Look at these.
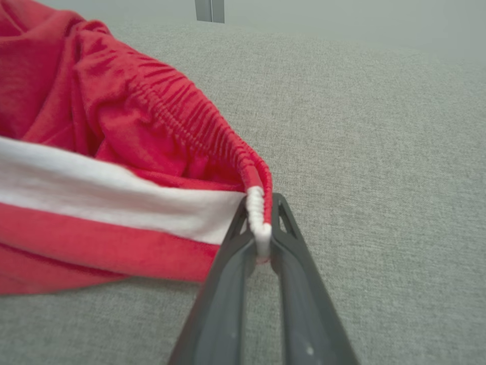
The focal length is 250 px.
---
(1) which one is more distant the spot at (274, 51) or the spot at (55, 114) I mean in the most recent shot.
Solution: the spot at (274, 51)
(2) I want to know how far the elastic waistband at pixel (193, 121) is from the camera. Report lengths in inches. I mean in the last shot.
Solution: ~4.0 inches
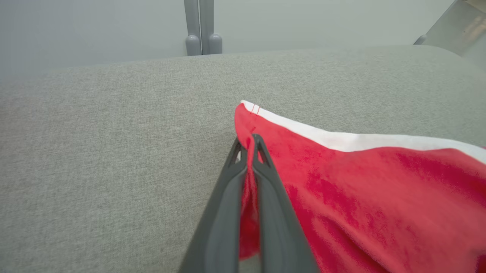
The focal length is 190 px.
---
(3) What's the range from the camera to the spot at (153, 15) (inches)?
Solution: ~17.7 inches
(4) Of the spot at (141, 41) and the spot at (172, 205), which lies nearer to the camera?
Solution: the spot at (172, 205)
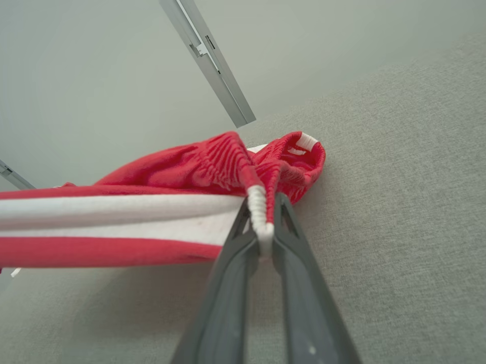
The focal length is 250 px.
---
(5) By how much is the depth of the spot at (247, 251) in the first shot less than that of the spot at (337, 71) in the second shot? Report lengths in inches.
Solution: 8.1 inches
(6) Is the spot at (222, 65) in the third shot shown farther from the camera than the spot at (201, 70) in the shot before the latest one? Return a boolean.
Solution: true
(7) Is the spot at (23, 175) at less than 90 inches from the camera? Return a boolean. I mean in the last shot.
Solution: true
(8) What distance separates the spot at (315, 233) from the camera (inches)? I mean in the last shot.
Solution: ~7.9 inches
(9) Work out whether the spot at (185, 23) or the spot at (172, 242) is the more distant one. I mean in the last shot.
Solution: the spot at (185, 23)
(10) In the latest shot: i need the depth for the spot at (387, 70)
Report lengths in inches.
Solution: ~13.7 inches
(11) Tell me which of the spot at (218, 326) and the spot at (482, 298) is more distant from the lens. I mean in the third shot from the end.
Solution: the spot at (482, 298)
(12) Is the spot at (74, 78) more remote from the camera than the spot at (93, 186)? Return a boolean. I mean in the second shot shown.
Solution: true
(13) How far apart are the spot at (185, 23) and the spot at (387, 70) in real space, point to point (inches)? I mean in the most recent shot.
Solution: ~20.1 inches
